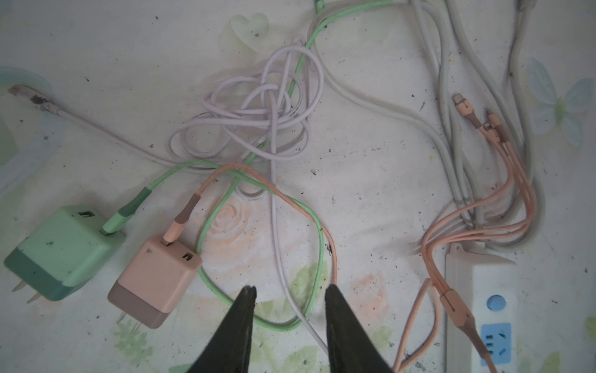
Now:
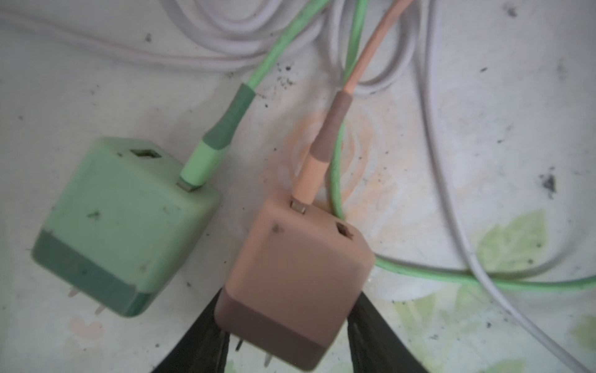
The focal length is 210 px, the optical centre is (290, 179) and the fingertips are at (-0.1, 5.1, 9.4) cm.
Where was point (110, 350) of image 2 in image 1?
[61, 318]
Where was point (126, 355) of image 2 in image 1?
[72, 322]
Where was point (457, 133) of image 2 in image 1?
[289, 218]
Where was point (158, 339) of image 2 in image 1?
[99, 312]
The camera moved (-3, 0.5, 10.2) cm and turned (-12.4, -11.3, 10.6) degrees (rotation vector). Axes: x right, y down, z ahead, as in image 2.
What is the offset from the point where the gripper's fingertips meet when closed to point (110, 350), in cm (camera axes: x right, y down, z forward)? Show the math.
In image 1: (61, 318)
Lens distortion: small
With the camera's turn undone = (61, 318) rotated by (12.4, 11.3, -10.6) degrees = (172, 271)
Disparity in y = 271 - 350 = -79 px
Pixels from centre = 271 - 179 = 92 px
Depth = (focal length × move down - pixels from centre × move ahead) / disparity = (210 × 0.5 - 92 × 10.2) / (-79) = (105 - 938.4) / (-79) = -833.4 / (-79) = 10.5 cm
Right of the camera ≈ -9.0 cm
Down from the camera ≈ 8.0 cm
Offset = (right, down, depth) - fingertips = (-9.0, 8.0, 10.5) - (-0.1, 5.1, 9.4) = (-8.9, 2.9, 1.1) cm
If I closed now, would that point be between the fingertips? no
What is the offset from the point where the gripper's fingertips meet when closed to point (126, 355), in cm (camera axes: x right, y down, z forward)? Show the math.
In image 1: (72, 322)
Lens distortion: small
With the camera's turn undone = (72, 322) rotated by (12.4, 11.3, -10.6) degrees = (180, 273)
Disparity in y = 273 - 355 = -82 px
Pixels from centre = 273 - 179 = 94 px
Depth = (focal length × move down - pixels from centre × move ahead) / disparity = (210 × 0.5 - 94 × 10.2) / (-82) = (105 - 958.8) / (-82) = -853.8 / (-82) = 10.4 cm
Right of the camera ≈ -8.2 cm
Down from the camera ≈ 8.2 cm
Offset = (right, down, depth) - fingertips = (-8.2, 8.2, 10.4) - (-0.1, 5.1, 9.4) = (-8.1, 3.1, 1.0) cm
If I closed now, would that point be between the fingertips? no
